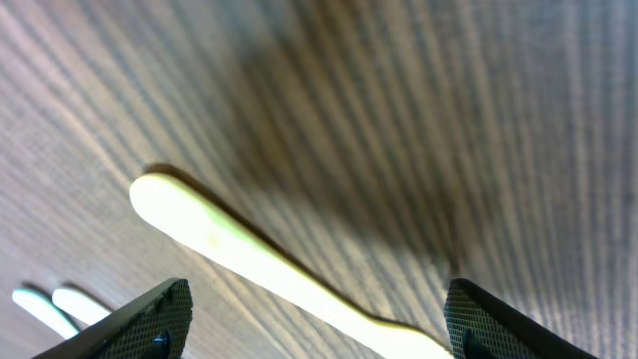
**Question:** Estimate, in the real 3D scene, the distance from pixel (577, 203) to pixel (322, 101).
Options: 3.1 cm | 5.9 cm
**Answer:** 5.9 cm

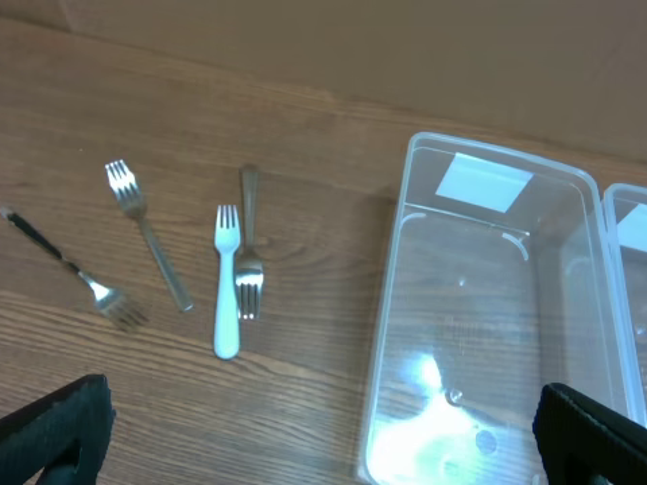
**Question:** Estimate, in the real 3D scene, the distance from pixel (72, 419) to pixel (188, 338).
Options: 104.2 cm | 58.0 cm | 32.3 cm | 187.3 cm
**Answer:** 32.3 cm

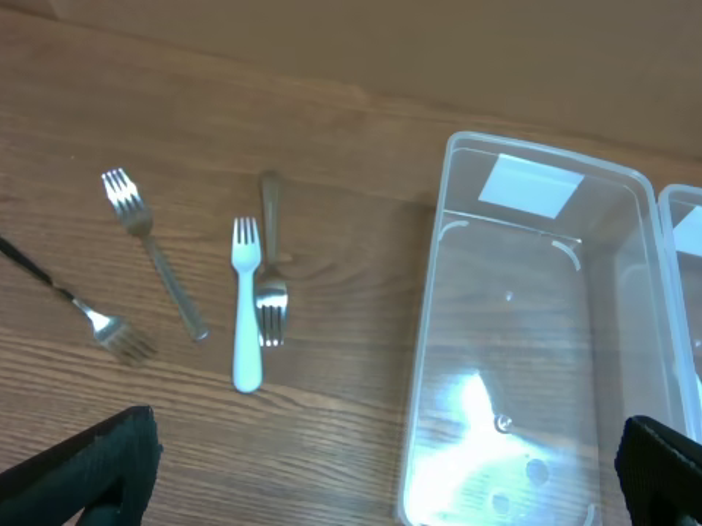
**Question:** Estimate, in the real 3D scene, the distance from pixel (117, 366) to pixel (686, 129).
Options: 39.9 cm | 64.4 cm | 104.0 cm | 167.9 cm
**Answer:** 64.4 cm

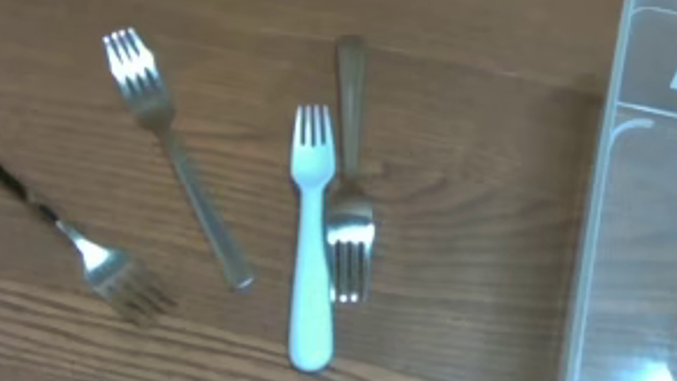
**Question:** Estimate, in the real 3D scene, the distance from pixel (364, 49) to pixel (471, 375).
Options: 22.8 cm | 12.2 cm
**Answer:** 22.8 cm

